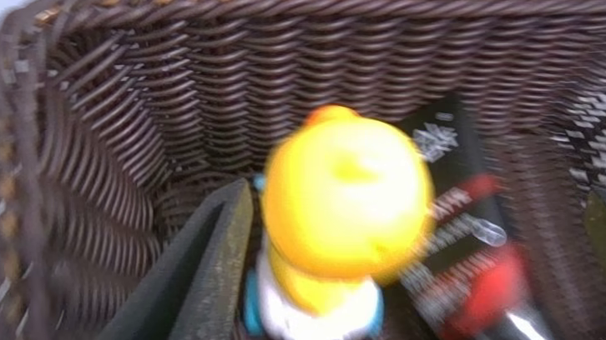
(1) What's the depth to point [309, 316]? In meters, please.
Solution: 0.209m
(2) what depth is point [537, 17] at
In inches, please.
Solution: 8.7in
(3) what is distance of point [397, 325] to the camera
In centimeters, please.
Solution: 24.7cm
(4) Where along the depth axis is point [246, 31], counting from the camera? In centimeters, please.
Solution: 20.4cm
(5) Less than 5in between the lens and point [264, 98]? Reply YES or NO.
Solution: NO
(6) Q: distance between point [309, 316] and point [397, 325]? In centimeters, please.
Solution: 6.0cm
